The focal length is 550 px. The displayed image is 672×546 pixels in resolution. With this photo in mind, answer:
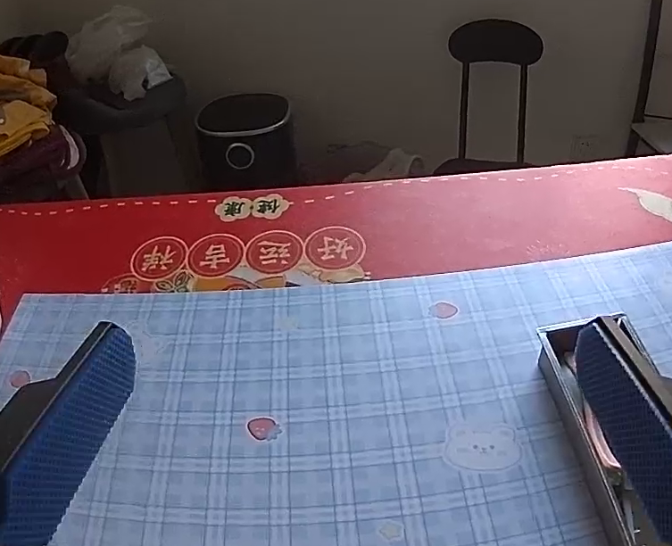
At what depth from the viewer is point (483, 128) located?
1.442 metres

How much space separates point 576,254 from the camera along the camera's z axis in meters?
0.617

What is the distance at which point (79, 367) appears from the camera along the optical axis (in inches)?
3.95

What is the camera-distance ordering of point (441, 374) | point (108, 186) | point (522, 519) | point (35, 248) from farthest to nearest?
point (108, 186) > point (35, 248) > point (441, 374) > point (522, 519)

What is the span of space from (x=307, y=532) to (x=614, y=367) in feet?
1.178

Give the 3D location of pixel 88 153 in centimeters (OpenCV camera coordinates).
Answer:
(-56.0, -24.9, 113.0)

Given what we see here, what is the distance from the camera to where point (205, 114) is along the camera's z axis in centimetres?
128.6

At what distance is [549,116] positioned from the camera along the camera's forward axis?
1.472m

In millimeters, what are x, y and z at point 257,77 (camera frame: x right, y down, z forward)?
(-206, -500, 1344)

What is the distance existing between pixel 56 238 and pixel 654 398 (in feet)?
2.484

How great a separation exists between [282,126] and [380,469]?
0.963 metres

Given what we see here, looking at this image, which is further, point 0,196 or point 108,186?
point 108,186

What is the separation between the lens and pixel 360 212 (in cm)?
71.4

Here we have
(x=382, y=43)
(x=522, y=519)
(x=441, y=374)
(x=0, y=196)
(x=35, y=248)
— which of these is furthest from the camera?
(x=382, y=43)

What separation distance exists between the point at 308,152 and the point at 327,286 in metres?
0.942

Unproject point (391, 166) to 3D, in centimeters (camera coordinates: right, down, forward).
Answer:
(14.9, -28.5, 145.4)

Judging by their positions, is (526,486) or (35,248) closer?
(526,486)

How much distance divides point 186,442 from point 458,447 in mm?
233

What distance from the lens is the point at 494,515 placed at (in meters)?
0.393

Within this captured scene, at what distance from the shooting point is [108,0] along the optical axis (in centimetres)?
118.5

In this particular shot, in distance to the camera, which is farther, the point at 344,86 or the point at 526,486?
the point at 344,86

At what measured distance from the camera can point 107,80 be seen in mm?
1115

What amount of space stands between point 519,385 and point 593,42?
125.5 centimetres
